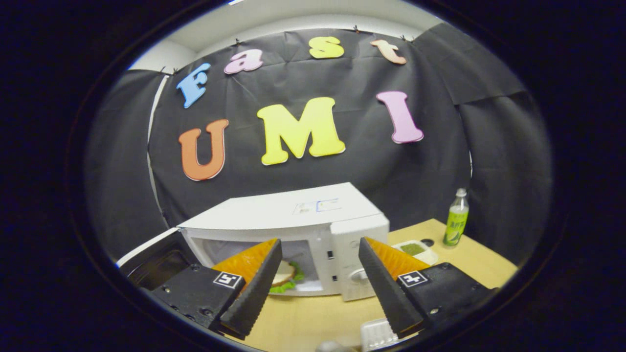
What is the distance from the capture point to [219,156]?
60.5cm

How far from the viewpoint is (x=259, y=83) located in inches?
22.73

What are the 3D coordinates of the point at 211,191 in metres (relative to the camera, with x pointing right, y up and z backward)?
(-0.486, -0.064, -0.616)

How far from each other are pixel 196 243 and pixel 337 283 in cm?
31.7

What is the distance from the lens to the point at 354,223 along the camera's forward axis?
194mm

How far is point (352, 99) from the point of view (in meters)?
0.596

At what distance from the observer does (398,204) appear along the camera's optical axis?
2.014ft

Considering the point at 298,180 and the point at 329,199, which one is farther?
the point at 298,180

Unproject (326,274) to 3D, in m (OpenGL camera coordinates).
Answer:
(0.021, -0.195, -0.237)

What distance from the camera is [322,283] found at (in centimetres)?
24.9

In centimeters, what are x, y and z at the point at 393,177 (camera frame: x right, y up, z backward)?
(33.0, 1.0, -60.5)

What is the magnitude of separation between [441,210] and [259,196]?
0.870m

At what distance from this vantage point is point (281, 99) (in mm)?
604

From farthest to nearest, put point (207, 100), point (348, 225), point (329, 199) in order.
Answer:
point (207, 100) → point (329, 199) → point (348, 225)

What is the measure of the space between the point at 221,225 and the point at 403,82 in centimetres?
96.8

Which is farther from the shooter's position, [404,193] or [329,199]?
[404,193]

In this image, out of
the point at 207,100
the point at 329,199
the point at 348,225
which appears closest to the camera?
the point at 348,225

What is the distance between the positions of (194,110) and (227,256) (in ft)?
2.661

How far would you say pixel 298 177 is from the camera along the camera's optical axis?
622mm

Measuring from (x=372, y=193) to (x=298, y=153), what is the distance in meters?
0.354

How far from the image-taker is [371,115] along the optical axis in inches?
23.31

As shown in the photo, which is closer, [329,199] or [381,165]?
[329,199]

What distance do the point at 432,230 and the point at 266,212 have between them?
1.892 ft
